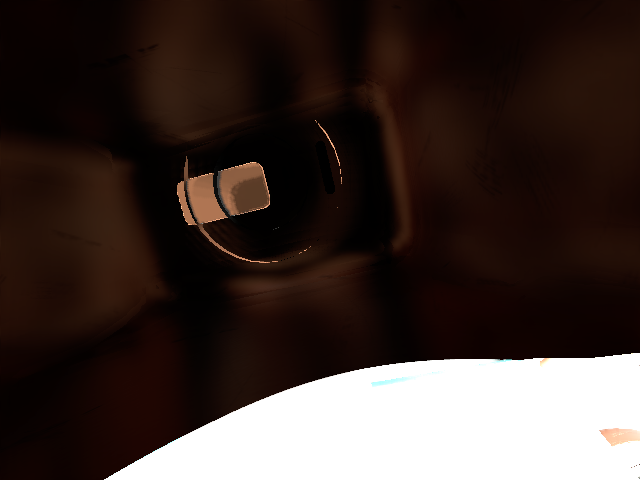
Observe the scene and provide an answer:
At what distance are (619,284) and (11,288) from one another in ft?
0.227

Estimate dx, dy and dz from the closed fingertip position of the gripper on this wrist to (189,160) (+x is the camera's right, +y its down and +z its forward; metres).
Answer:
(-0.031, -0.018, -0.098)

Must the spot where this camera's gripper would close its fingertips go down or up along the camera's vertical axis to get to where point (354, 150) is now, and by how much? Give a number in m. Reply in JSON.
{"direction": "up", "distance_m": 0.020}

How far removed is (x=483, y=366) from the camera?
0.181 feet

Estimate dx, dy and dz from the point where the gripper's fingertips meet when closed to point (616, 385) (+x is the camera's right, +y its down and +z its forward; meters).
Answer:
(0.576, 0.284, 0.298)

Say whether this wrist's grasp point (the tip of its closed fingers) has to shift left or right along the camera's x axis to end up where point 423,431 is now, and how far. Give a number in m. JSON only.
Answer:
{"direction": "right", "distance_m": 0.024}

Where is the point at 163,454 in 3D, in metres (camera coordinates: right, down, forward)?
(-0.036, 0.050, 0.055)

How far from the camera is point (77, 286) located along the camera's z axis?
1.77 inches

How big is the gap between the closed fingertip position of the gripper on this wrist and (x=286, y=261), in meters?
0.098

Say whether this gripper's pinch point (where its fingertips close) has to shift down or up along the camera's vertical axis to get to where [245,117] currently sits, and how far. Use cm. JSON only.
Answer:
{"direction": "up", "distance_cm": 2.5}

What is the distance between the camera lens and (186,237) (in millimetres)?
65

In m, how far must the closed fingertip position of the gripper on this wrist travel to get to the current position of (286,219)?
0.097

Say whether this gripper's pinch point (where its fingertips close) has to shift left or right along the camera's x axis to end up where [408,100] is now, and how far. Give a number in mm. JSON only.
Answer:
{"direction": "right", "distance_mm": 19}

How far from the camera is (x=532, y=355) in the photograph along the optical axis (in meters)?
0.014

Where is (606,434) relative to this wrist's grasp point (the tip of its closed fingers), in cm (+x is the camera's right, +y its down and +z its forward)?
(52.6, 35.8, 27.2)

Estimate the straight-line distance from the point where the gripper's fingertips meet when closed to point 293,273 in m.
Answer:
0.101

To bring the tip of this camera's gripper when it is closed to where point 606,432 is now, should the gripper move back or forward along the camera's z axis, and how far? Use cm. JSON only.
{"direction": "forward", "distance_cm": 27.6}

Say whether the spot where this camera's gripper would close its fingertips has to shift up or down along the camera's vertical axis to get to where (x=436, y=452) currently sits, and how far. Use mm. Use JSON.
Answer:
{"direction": "down", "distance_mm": 42}
